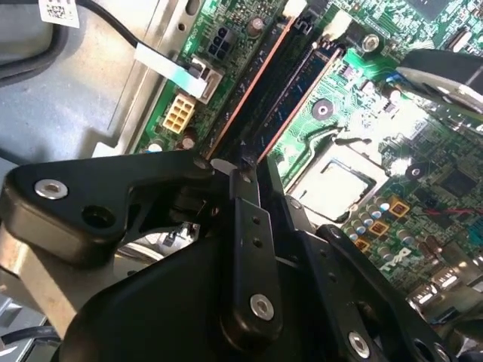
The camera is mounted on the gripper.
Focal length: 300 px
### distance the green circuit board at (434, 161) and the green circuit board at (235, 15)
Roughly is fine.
The distance is about 15 cm.

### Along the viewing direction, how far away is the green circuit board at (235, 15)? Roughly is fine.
14 cm.

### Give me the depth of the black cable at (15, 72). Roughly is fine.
16 cm.

